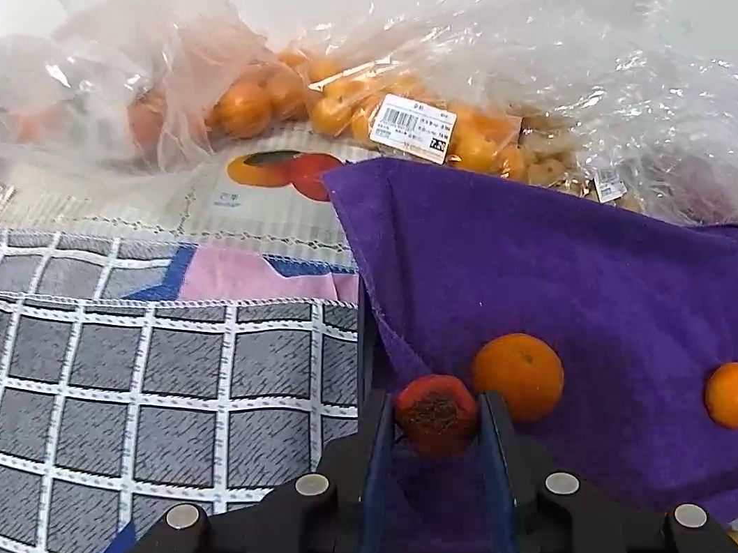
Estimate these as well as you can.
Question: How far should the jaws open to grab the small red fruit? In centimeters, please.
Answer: 2.2cm

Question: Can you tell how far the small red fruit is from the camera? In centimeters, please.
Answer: 11.2cm

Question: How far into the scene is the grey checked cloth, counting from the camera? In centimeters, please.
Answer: 14.5cm

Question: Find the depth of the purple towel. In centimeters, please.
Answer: 26.0cm

